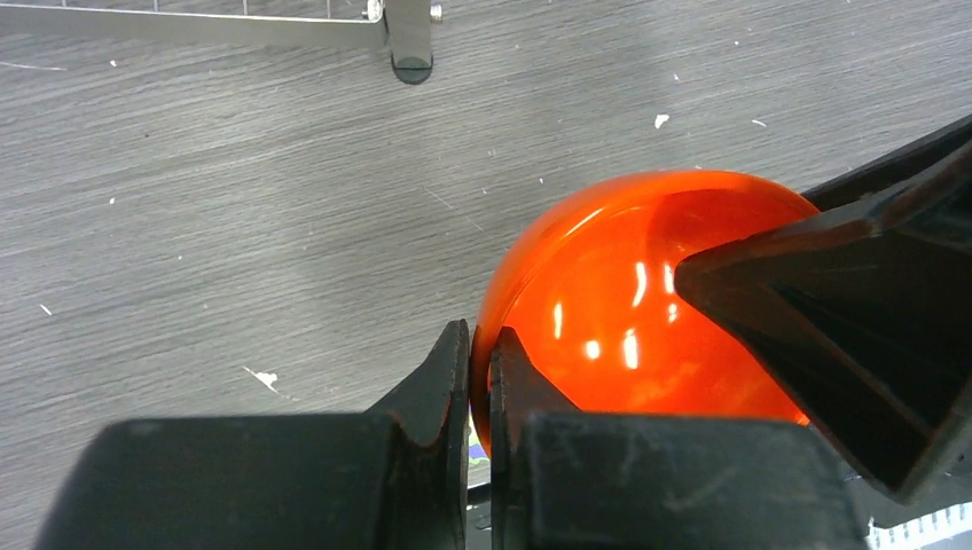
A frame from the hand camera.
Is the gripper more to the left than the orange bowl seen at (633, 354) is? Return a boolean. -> True
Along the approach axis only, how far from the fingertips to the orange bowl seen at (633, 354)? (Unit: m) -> 0.008 m
